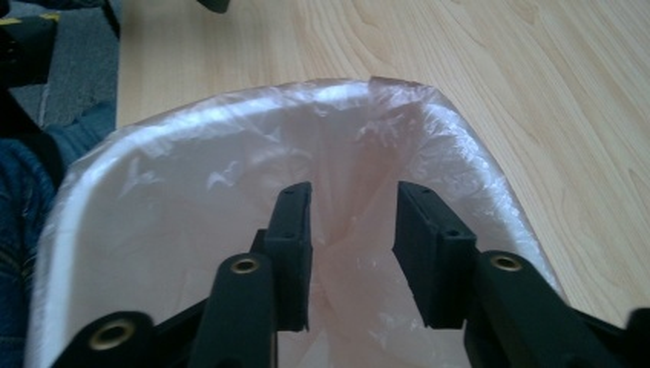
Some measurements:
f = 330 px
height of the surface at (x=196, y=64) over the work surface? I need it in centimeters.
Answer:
0.0 cm
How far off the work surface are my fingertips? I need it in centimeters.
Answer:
14.1 cm
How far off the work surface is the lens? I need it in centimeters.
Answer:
24.6 cm
